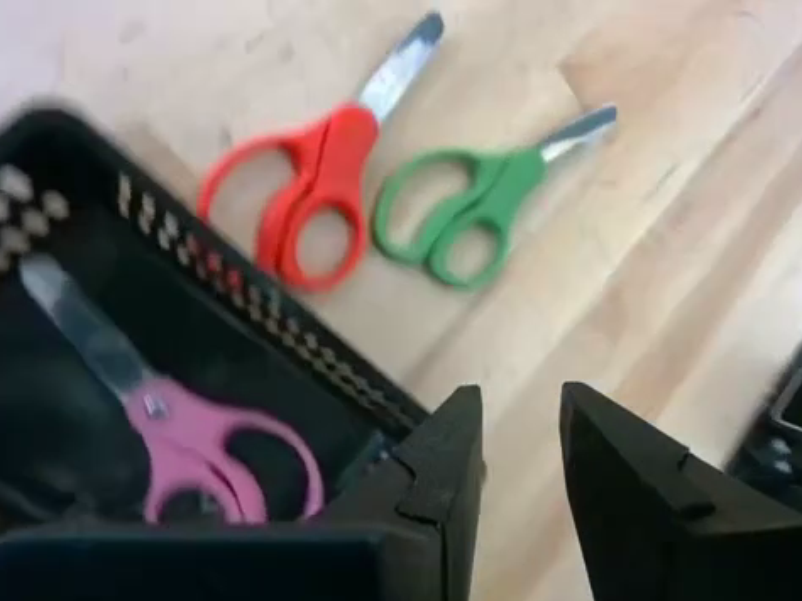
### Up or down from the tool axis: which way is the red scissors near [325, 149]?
For pointing at the red scissors near [325, 149], the required vertical shift in the gripper's own frame is up.

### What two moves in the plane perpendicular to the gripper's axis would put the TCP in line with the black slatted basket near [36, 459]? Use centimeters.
Move the gripper 14.2 centimeters left and 4.3 centimeters down.

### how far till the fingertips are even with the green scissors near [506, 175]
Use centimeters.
13.1 centimeters in the pointing direction.

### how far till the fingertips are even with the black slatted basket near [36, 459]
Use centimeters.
4.1 centimeters in the pointing direction.

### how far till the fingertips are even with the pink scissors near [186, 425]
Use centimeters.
6.0 centimeters in the pointing direction.

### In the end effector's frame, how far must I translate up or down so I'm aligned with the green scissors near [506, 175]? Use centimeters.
The up/down offset of the green scissors near [506, 175] from the tool axis, in the end effector's frame, is 3.1 centimeters up.

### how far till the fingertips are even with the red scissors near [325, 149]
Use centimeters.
9.8 centimeters in the pointing direction.

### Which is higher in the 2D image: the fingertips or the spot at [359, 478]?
In the 2D image, the fingertips appear higher than the spot at [359, 478].

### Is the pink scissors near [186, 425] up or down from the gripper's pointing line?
For pointing at the pink scissors near [186, 425], the required vertical shift in the end effector's frame is down.

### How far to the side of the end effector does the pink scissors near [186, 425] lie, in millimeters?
Probably 105 millimeters left.

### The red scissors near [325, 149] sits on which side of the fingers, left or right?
left

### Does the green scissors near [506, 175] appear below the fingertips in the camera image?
No.

